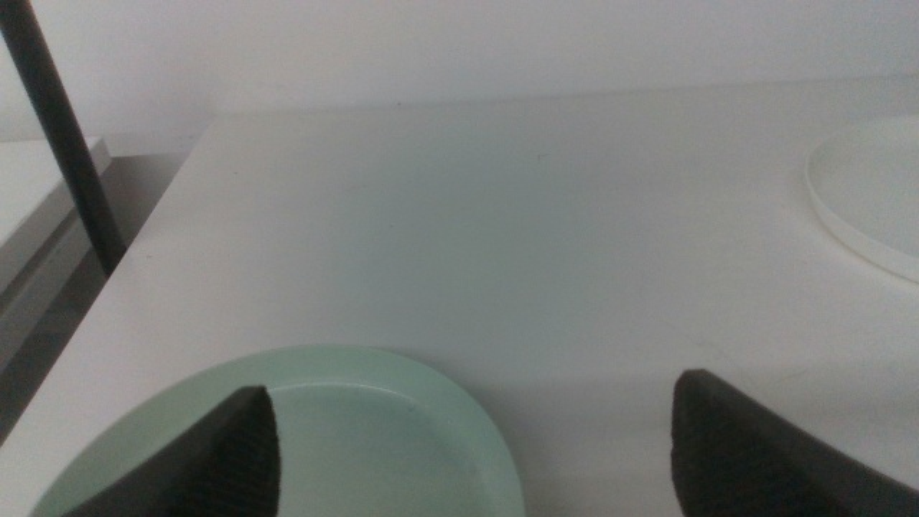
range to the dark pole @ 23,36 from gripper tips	0.373m
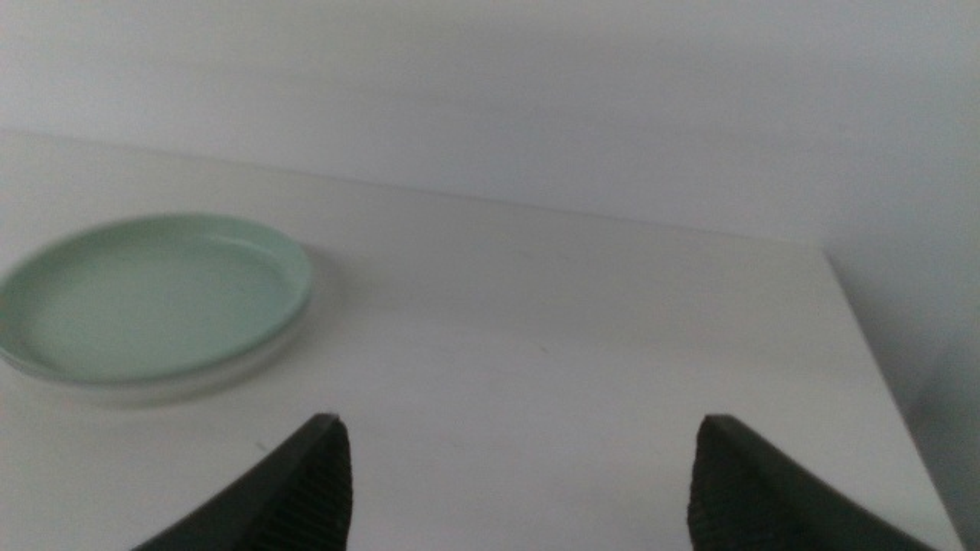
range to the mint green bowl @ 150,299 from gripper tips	0.397m
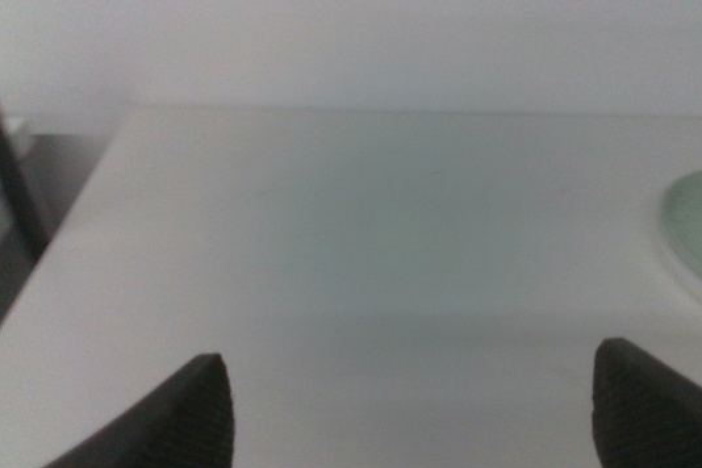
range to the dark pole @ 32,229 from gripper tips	0.387m
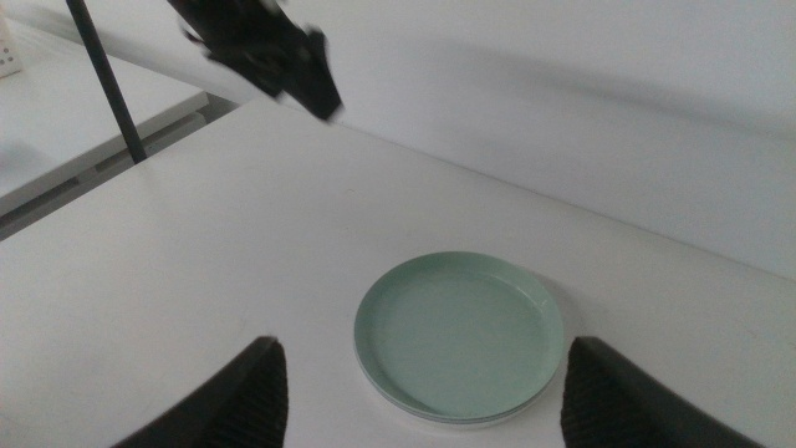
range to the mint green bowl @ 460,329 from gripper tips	0.411m
